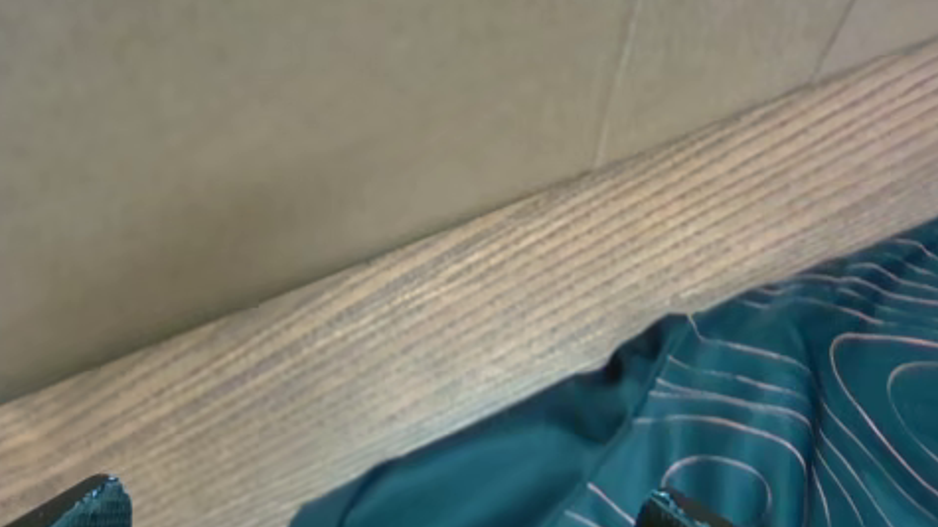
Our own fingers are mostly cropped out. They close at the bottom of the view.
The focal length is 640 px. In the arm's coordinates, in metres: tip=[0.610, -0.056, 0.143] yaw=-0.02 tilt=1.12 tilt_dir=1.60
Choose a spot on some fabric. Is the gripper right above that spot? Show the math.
Fabric: at (812, 401)
Where the gripper would land: below the image
Error right in the image: about 0.146 m
Error up in the image: about 0.080 m
Image right, in the arm's axes = (cos(yaw), sin(yaw)) = (cos(-0.02), sin(-0.02)) = (1.000, -0.020)
Image up, in the arm's axes = (-sin(yaw), cos(yaw)) = (0.020, 1.000)
Move = error right * image right + error up * image up = 0.146 * (1.000, -0.020) + 0.080 * (0.020, 1.000) = (0.148, 0.077) m
Target = tip + move = (0.610, -0.056) + (0.148, 0.077) = (0.758, 0.021) m
Distance to move = sqrt(0.148^2 + 0.077^2) = 0.167 m
Lined up (within 0.02 m)? 0.167 >= 0.02, so no
